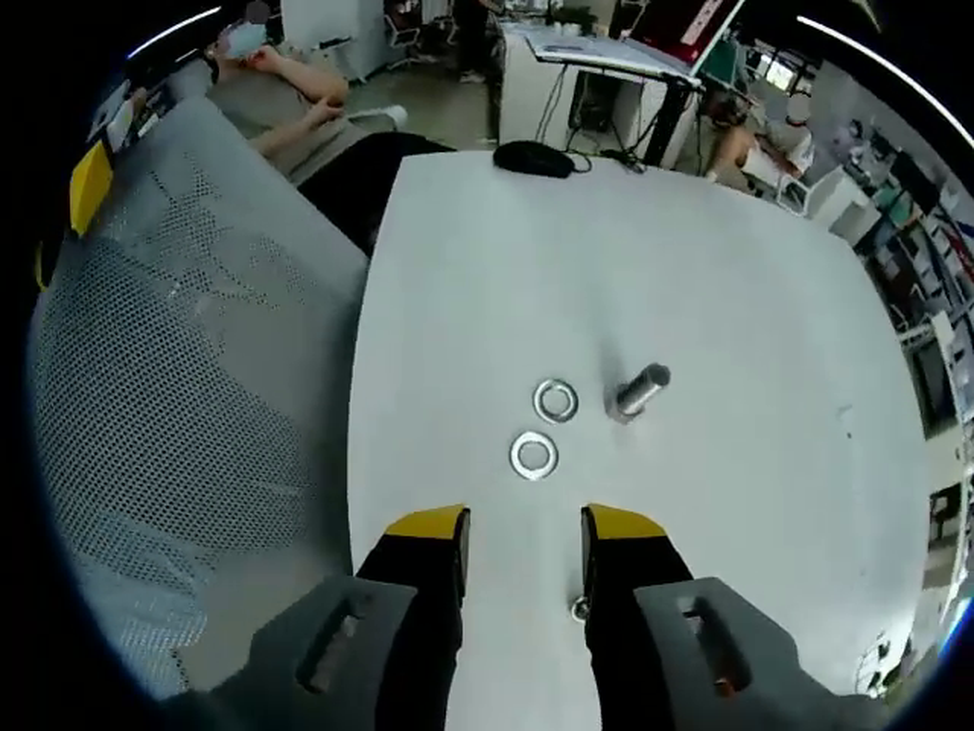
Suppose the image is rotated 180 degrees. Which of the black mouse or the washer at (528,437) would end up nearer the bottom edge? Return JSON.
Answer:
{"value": "the black mouse"}
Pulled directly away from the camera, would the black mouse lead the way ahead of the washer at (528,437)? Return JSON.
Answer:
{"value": "yes"}
